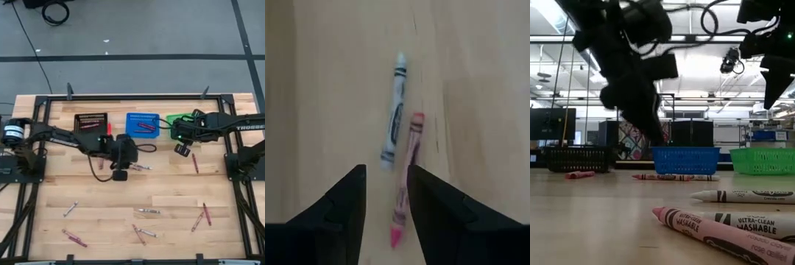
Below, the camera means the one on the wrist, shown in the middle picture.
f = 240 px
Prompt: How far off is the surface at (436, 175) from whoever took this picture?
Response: Approx. 0.167 meters

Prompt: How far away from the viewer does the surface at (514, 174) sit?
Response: Approx. 0.166 meters

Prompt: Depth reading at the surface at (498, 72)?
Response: Approx. 0.179 meters

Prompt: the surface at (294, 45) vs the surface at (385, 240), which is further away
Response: The surface at (294, 45)

